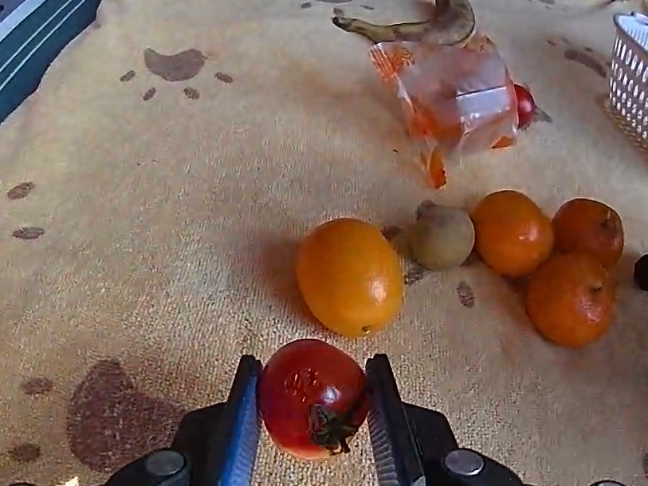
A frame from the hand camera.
- camera proximity the red tomato vs the yellow paw-print cloth: The red tomato.
- the large orange physical width: 39 millimetres.
- the yellow paw-print cloth at (127, 213) → the red tomato at (311, 405) length: 141 millimetres.
